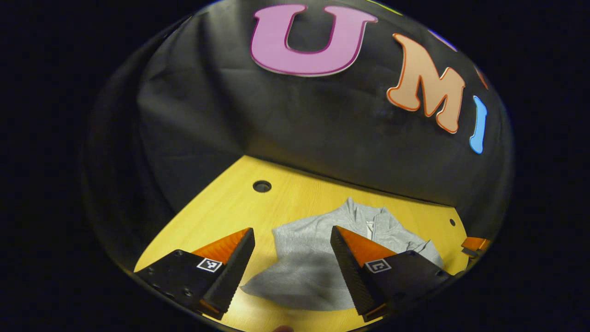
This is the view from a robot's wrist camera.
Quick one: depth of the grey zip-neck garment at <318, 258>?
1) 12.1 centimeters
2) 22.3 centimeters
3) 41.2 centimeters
2) 22.3 centimeters
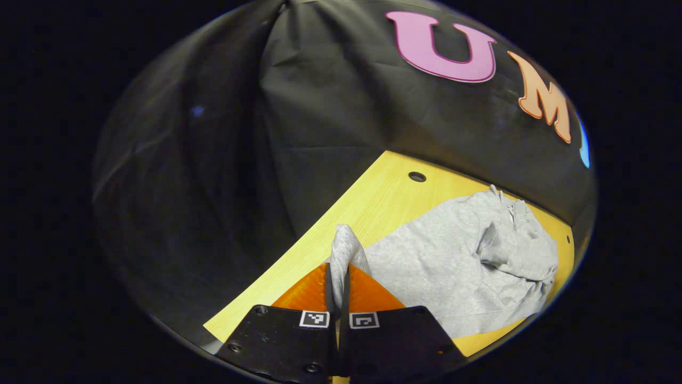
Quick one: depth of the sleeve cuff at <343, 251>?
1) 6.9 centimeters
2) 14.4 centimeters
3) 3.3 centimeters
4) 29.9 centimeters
2) 14.4 centimeters
